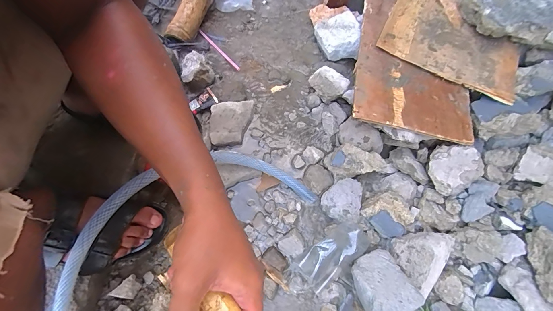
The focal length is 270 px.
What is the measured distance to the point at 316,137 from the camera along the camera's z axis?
1.925 ft

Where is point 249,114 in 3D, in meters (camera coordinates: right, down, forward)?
(-0.057, -0.088, 0.571)

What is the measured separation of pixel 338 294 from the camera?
452 mm

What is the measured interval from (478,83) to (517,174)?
0.672 ft

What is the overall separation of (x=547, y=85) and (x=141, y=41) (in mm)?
763

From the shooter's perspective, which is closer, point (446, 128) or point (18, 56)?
point (18, 56)

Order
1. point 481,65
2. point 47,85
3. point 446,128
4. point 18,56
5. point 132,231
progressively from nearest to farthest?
1. point 18,56
2. point 47,85
3. point 132,231
4. point 446,128
5. point 481,65

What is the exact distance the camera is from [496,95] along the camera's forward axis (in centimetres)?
55.1

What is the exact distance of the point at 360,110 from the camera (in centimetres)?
49.9

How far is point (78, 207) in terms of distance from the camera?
38.8cm

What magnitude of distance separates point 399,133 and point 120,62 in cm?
46.0

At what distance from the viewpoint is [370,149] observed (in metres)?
0.560

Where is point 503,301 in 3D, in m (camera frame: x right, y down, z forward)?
(0.391, 0.251, 0.459)

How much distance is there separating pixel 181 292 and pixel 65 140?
1.416 feet

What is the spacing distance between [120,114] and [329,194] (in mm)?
386

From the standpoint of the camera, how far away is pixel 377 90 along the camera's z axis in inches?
20.80

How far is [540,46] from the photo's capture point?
608 mm

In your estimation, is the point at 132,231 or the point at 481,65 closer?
the point at 132,231

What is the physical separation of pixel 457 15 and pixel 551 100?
0.913 ft

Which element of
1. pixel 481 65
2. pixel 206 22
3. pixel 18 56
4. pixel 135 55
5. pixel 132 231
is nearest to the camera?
pixel 135 55

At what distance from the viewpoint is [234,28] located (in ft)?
2.417

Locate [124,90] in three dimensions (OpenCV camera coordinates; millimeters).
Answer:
(-138, -59, 241)

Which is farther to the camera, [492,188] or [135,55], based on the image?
[492,188]
